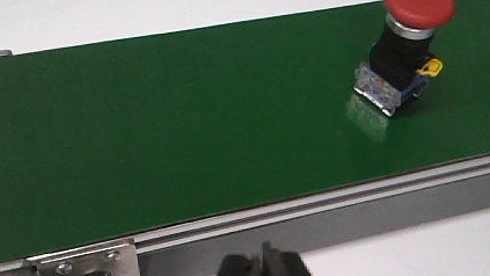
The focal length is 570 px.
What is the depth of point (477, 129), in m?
0.353
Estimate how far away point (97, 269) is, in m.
0.305
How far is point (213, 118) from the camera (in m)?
0.347
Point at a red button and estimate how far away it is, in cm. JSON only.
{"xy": [417, 4], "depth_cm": 29.4}
